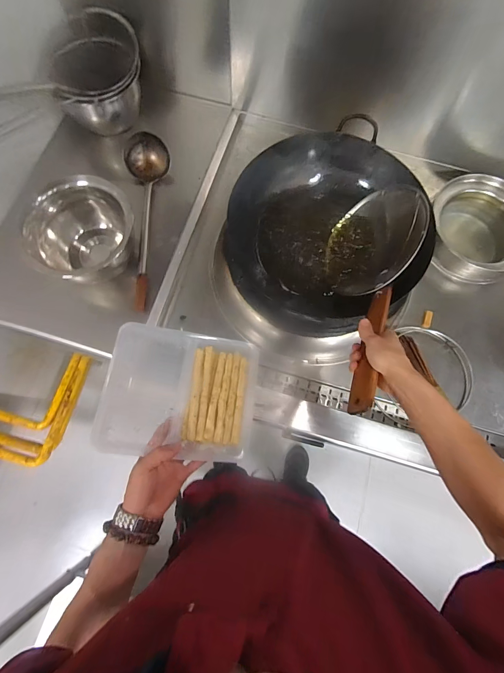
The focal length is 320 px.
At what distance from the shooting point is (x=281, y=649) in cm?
23.0

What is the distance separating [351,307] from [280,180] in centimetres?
35.8

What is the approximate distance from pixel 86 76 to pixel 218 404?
102.3 centimetres

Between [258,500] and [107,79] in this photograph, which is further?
[107,79]

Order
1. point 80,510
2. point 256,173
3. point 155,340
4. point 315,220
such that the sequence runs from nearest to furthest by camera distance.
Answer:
point 155,340
point 256,173
point 315,220
point 80,510

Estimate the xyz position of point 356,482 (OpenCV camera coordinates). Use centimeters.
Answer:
(48.6, 68.1, 150.9)

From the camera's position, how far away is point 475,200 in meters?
0.969

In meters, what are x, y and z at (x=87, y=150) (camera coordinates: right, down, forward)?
(-0.570, -0.646, 1.122)

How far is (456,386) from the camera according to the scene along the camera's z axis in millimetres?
846

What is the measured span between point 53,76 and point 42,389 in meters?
1.036

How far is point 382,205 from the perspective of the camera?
802mm

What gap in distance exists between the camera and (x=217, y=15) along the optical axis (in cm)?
107.3

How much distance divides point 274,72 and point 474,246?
880 mm

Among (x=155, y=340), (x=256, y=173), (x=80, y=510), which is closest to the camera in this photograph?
(x=155, y=340)

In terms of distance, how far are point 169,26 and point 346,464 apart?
184.8 cm

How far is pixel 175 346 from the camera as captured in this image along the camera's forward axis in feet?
1.860

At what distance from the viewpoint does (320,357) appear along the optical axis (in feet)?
2.922

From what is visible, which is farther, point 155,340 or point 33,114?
point 33,114

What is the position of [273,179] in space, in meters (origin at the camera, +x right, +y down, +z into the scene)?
(0.052, -0.384, 0.791)

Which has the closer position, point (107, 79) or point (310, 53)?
point (107, 79)

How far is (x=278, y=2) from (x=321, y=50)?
19.1cm

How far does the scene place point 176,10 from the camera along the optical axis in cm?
104.5

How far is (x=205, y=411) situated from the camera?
0.522m
